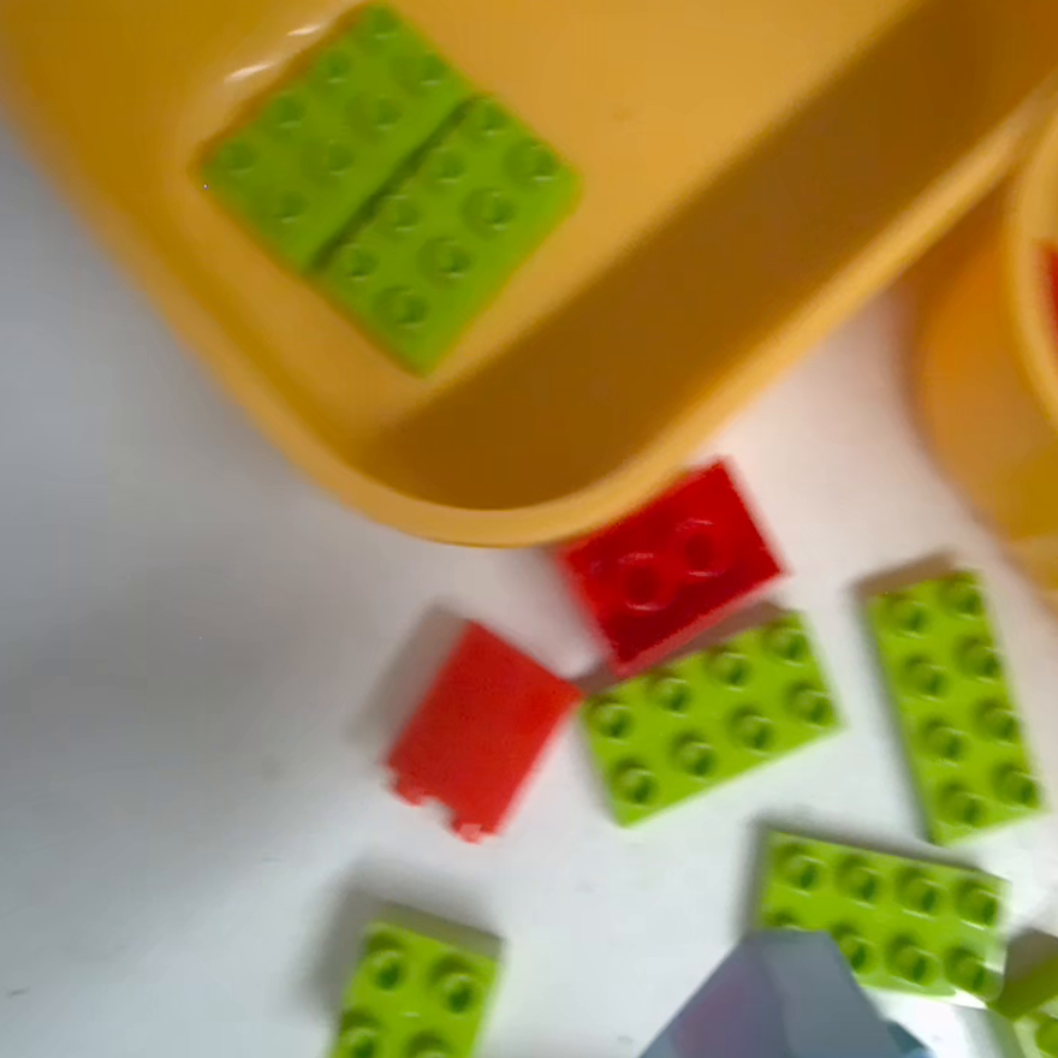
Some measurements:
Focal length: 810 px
### Compute the depth of the red lego at column 474, row 738 in camera coordinates. Use a full sentence.
In camera coordinates, the red lego at column 474, row 738 has a depth of 19.3 centimetres.

### Compute the depth of the green brick at column 731, row 708 in camera coordinates. Use a full sentence.
In camera coordinates, the green brick at column 731, row 708 has a depth of 20.6 centimetres.

### How wide is the red lego at column 474, row 738 from the gripper's point of view? Use a full sentence.
From the image, the width of the red lego at column 474, row 738 is estimated at 3.0 centimetres.

